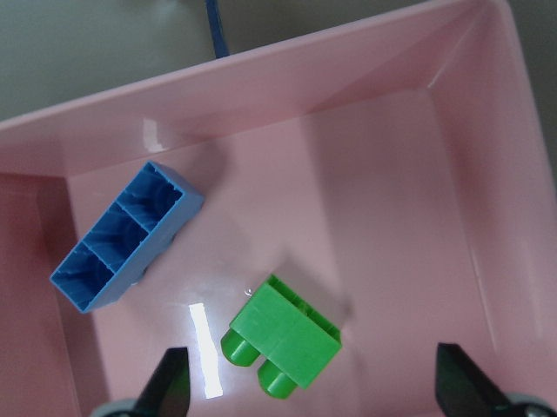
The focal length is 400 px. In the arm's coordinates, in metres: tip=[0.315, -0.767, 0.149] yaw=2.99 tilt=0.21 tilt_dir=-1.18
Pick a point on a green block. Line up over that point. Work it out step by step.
Green block: pixel (285, 338)
Where the gripper would land: (318, 304)
Error right in the picture ≈ -0.022 m
Error up in the picture ≈ -0.016 m
Picture right, in the arm's axes = (cos(yaw), sin(yaw)) = (cos(2.99), sin(2.99)) = (-0.989, 0.151)
Picture up, in the arm's axes = (-sin(yaw), cos(yaw)) = (-0.151, -0.989)
Move = error right × picture right + error up × picture up = -0.022 × (-0.989, 0.151) + (-0.016) × (-0.151, -0.989) = (0.024, 0.013) m
New position = tip + move = (0.315, -0.767) + (0.024, 0.013) = (0.339, -0.754) m
Distance to move = √(0.024² + 0.013²) = 0.027 m
Lined up already (within 0.02 m)? 0.027 ≥ 0.02, so no
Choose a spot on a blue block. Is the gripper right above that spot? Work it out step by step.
Blue block: pixel (127, 235)
Where the gripper would land: (318, 304)
Error right in the picture ≈ -0.131 m
Error up in the picture ≈ 0.052 m
Picture right, in the arm's axes = (cos(yaw), sin(yaw)) = (cos(2.99), sin(2.99)) = (-0.989, 0.151)
Picture up, in the arm's axes = (-sin(yaw), cos(yaw)) = (-0.151, -0.989)
Move = error right × picture right + error up × picture up = -0.131 × (-0.989, 0.151) + 0.052 × (-0.151, -0.989) = (0.122, -0.071) m
New position = tip + move = (0.315, -0.767) + (0.122, -0.071) = (0.437, -0.838) m
Distance to move = √(0.122² + (-0.071)²) = 0.141 m
Lined up (within 0.02 m)? 0.141 ≥ 0.02, so no
